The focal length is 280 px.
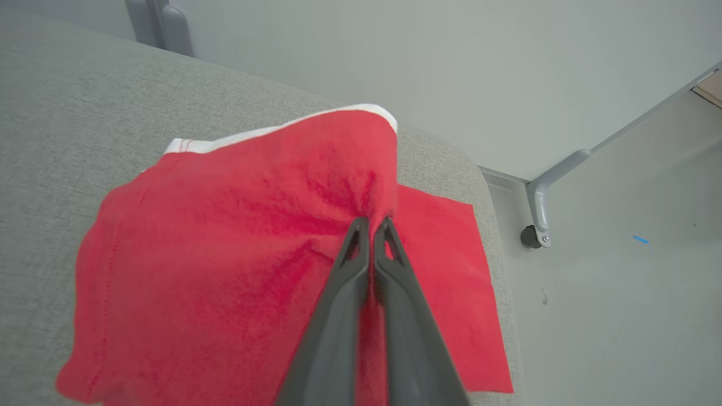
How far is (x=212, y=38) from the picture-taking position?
0.52 m

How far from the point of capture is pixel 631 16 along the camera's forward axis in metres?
0.44

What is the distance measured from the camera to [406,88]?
1.952ft

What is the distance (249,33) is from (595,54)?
0.64m

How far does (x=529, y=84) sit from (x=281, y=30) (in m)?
0.50

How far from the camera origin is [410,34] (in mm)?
496

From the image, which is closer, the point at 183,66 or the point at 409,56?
the point at 183,66

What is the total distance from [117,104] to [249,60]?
1.312ft

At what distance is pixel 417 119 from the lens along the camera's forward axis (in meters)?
0.66

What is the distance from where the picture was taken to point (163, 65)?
10.25 inches

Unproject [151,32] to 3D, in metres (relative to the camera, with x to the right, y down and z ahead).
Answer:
(-0.406, -0.328, 0.516)

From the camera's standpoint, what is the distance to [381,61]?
1.789 feet

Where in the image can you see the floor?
(620, 282)

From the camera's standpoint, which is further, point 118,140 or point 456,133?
point 456,133

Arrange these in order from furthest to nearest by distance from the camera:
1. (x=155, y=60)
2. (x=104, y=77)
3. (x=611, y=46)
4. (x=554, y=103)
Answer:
(x=554, y=103) → (x=611, y=46) → (x=155, y=60) → (x=104, y=77)

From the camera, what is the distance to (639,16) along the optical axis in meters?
0.43

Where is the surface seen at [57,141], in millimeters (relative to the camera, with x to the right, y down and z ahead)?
(-217, -44, 187)

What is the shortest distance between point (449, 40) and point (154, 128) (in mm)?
492
